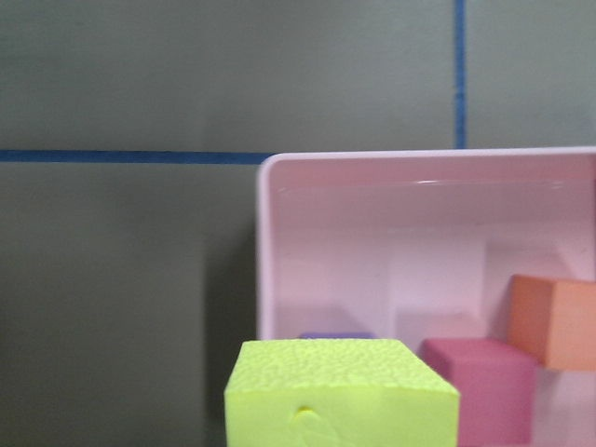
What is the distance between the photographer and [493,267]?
1.228ft

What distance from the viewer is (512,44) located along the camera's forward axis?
14.98 inches

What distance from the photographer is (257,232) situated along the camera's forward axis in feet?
1.197

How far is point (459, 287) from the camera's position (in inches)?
14.66

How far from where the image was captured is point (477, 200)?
0.374 m

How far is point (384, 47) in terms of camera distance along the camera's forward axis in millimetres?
374

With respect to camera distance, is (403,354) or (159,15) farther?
(159,15)

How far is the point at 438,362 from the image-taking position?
338 mm

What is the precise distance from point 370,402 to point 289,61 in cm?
31.1

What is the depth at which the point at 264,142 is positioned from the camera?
368 millimetres

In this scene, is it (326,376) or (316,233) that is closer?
(326,376)

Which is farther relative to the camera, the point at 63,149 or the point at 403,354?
the point at 63,149

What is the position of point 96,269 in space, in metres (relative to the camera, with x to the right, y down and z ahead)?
(-0.167, 0.036, 0.359)

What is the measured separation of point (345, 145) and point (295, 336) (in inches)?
6.60

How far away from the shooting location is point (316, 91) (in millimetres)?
371

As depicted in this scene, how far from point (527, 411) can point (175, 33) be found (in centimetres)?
40.5

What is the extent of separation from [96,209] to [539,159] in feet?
1.109

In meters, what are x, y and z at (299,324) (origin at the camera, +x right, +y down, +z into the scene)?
(0.001, 0.083, 0.365)

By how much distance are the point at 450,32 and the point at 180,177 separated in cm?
26.5

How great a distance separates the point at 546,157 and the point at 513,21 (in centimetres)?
16.9

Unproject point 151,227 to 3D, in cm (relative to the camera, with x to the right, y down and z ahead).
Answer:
(-12.3, 0.1, 36.2)
